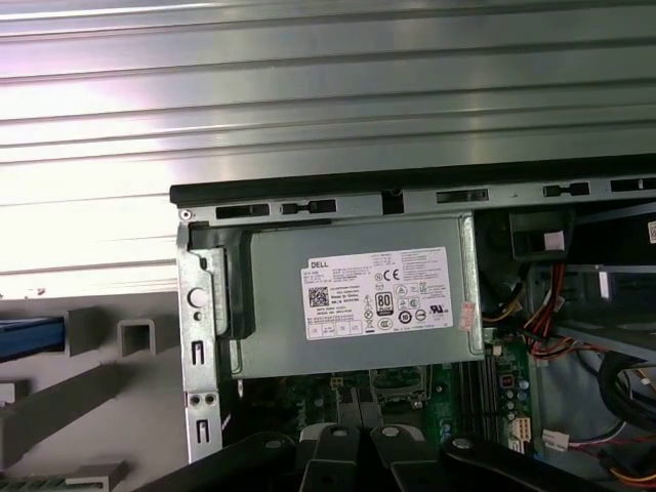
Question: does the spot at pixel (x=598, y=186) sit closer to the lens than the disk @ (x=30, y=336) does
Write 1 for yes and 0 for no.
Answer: 1

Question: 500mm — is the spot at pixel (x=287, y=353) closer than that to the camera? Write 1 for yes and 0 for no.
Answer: 1

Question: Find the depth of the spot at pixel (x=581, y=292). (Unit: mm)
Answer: 360mm

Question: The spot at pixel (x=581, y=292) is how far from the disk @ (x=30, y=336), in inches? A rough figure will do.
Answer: 18in

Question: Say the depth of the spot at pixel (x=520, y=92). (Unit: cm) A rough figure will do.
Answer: 38cm

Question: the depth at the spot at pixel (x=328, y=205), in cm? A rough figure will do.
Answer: 20cm

